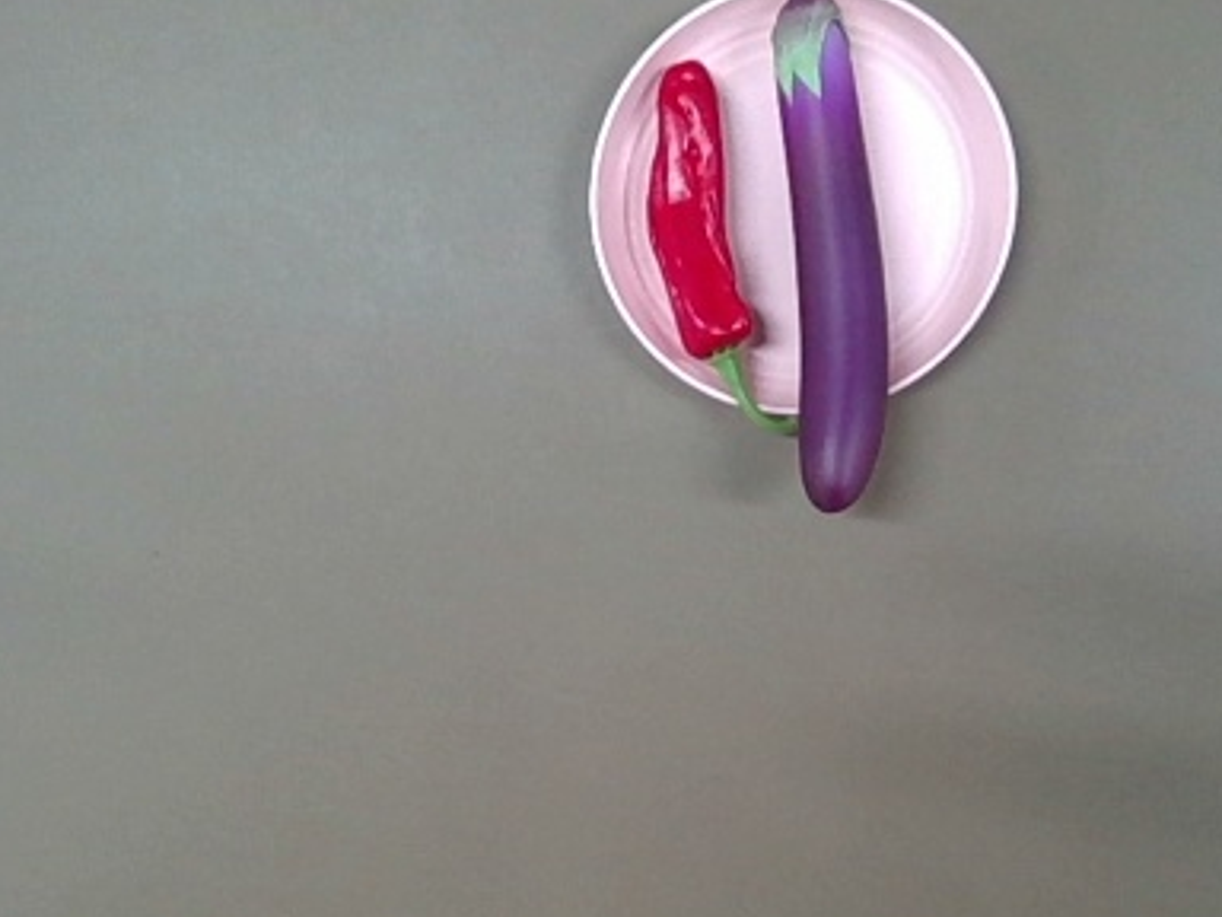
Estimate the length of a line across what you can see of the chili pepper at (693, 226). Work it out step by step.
Actual size ≈ 13.8 cm
Edge pixels: (665, 71), (720, 369)
Apparent size = √((720 - 665)² + (369 - 71)²) = 303 px
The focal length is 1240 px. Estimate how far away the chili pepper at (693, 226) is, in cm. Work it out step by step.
Depth = focal length · actual size / apparent size = 1240 · 13.8 / 303 = 56.5 cm
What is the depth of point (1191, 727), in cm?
62.5
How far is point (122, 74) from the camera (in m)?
0.614
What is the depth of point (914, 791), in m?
0.640
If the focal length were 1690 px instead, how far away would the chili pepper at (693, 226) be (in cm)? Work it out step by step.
Depth = focal length · actual size / apparent size = 1690 · 13.8 / 303 = 77.0 cm
